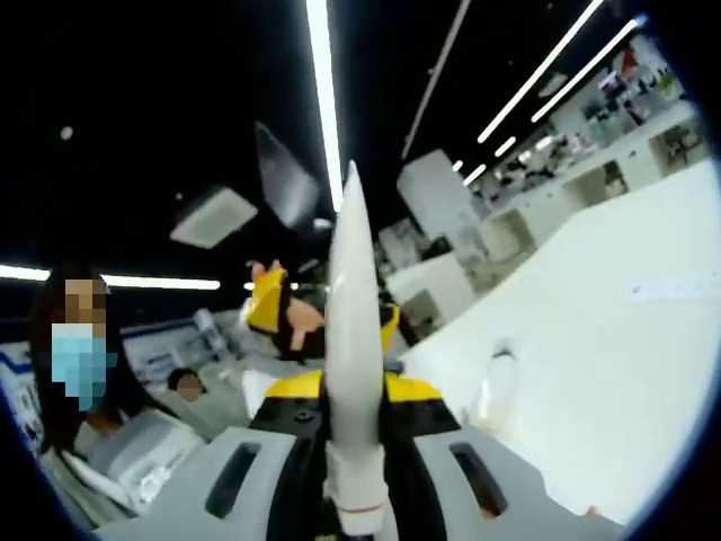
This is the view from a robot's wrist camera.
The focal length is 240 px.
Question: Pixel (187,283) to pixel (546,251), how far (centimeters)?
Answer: approximately 489.4 centimeters

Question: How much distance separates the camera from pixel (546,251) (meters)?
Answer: approximately 0.581 meters

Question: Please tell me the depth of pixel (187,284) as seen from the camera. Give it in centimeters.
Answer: approximately 369.9 centimeters

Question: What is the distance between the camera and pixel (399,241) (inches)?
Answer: approximately 201.4 inches

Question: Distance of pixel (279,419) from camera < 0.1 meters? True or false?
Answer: true

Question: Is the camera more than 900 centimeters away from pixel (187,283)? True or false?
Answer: false

